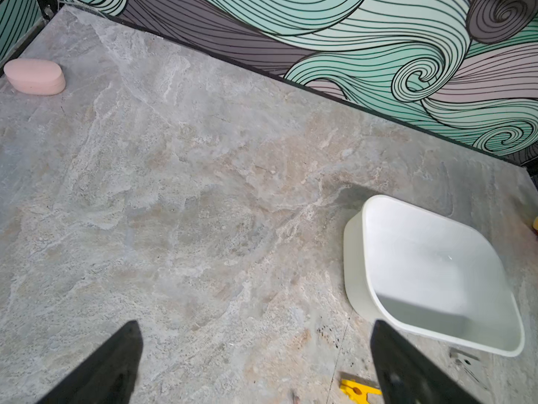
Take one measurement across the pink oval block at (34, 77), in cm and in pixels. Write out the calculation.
Real size ~ 4.4 cm
Edges: (33, 93), (36, 59)
Size in the image = sqrt((36 - 33)**2 + (93 - 59)**2) = 34 px
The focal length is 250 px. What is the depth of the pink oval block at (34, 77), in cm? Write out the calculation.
Distance from the camera = focal length * real size / size in the image = 250 * 4.4 / 34 = 32.4 cm
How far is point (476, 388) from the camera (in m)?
0.344
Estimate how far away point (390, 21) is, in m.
0.466
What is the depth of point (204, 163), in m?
0.373
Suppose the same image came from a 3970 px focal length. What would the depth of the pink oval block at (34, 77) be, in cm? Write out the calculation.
Distance from the camera = focal length * real size / size in the image = 3970 * 4.4 / 34 = 513.8 cm
